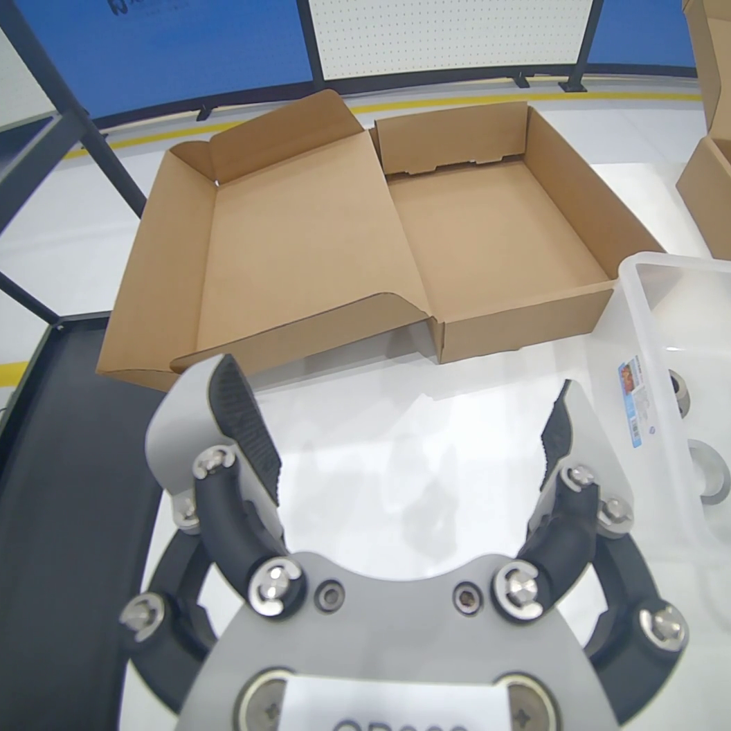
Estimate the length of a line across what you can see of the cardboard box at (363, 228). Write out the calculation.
Actual span ≈ 43.9 cm
Opposite edges: (131, 251), (622, 203)
Apparent span = √((622 - 131)² + (251 - 203)²) = 493 px
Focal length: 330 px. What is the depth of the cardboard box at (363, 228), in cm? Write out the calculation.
Depth = focal length · actual span / apparent span = 330 · 43.9 / 493 = 29.4 cm
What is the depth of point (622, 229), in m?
0.298
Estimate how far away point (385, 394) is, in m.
0.286
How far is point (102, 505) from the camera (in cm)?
28.1
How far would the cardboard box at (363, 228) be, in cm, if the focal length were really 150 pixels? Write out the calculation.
Depth = focal length · actual span / apparent span = 150 · 43.9 / 493 = 13.4 cm
